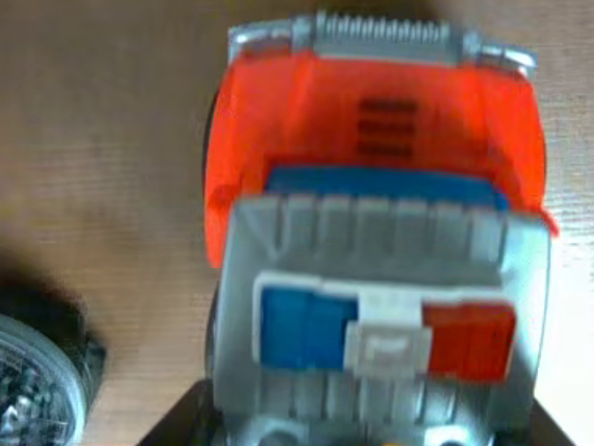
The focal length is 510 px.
Give me the depth of the spot at [544, 78]. Reply in plain English. Roughly 11.8cm.
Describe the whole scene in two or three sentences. A toy vehicle with a bright orange-red hood and a grey roof is seen from above on a brownish surface. Its roof carries a blue and red light bar, and a grey bumper is at its front. A dark round object with a clear, shiny face is partly visible in the lower left corner.
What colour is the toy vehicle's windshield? Blue
What's the camera depth reading for the spot at [381, 181]? Reply in plain English. Maybe 6.9cm.
Kindly provide the distance between the orange-and-grey toy truck near [376, 192] and the spot at [396, 53]. Reply in plain English. About 2.4cm apart.
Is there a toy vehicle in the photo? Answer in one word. Yes
